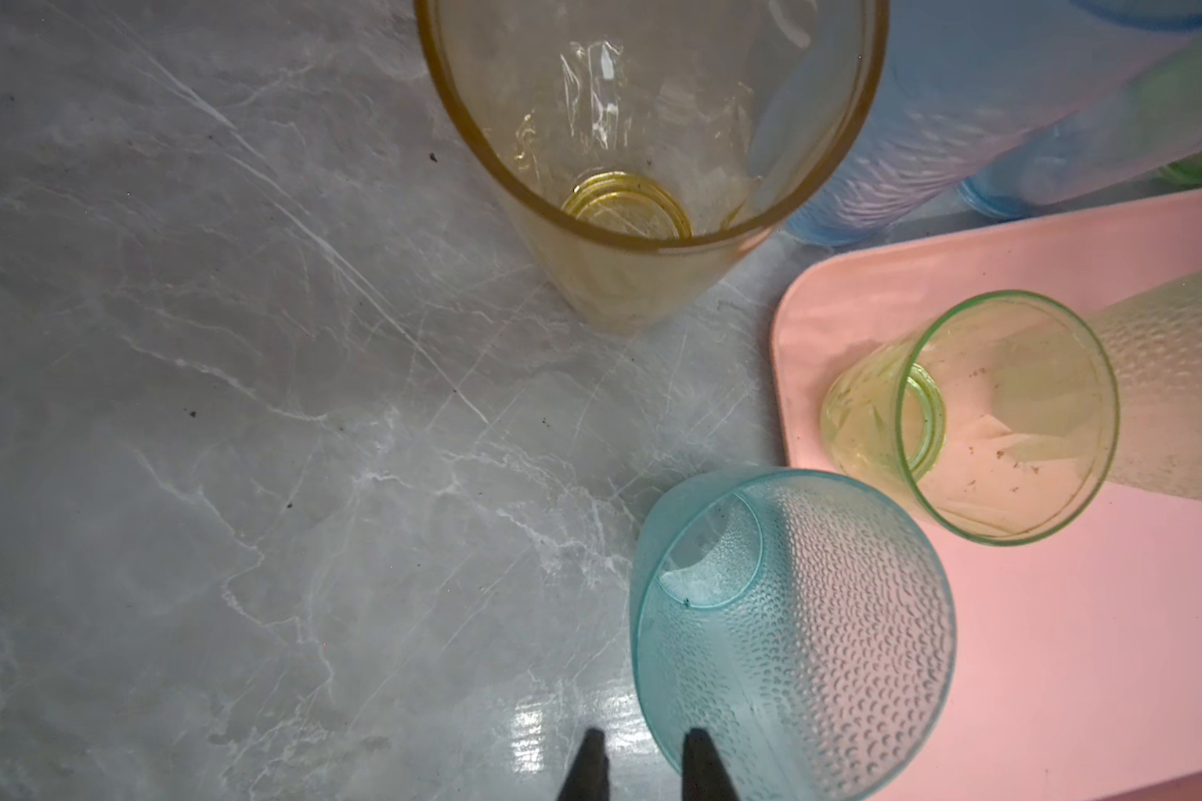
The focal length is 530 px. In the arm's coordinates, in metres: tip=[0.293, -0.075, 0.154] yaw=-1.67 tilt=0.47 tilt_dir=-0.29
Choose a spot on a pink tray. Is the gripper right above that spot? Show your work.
Pink tray: at (1191, 644)
Where the gripper would land: (620, 578)
Error right in the picture ≈ 0.280 m
Error up in the picture ≈ -0.036 m
Picture right, in the arm's axes = (cos(yaw), sin(yaw)) = (cos(-1.67), sin(-1.67)) = (-0.099, -0.995)
Picture up, in the arm's axes = (-sin(yaw), cos(yaw)) = (0.995, -0.099)
Move = error right * picture right + error up * picture up = 0.280 * (-0.099, -0.995) + (-0.036) * (0.995, -0.099) = (-0.064, -0.275) m
Goal = tip + move = (0.293, -0.075) + (-0.064, -0.275) = (0.229, -0.350) m
Length of the move = sqrt((-0.064)^2 + (-0.275)^2) = 0.282 m
Lined up (within 0.02 m)? 0.282 >= 0.02, so no
